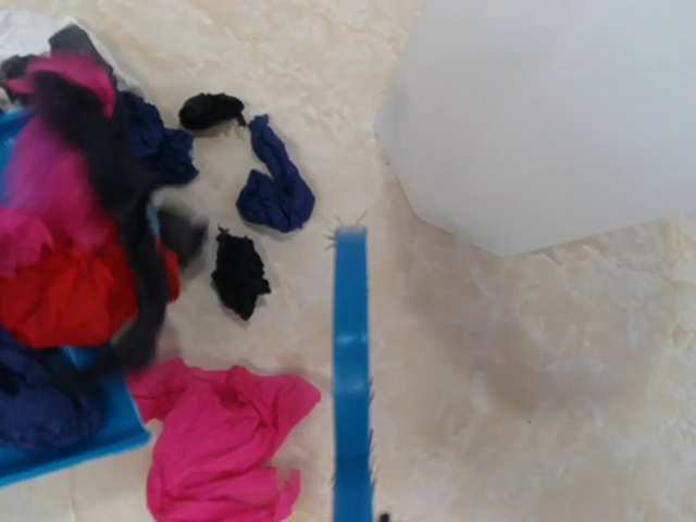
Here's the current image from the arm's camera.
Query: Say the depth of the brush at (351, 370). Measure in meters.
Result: 0.114
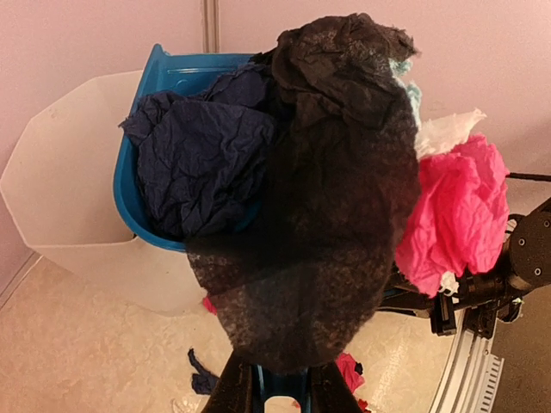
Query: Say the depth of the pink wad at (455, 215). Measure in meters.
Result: 0.060
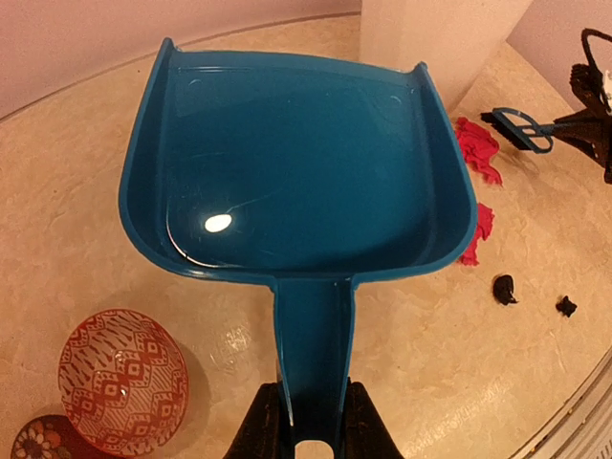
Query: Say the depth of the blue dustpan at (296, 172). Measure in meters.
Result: 0.119
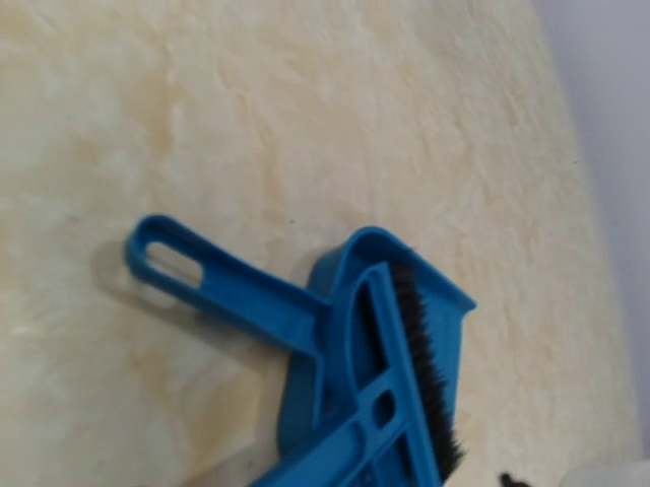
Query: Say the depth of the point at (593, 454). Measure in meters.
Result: 0.381
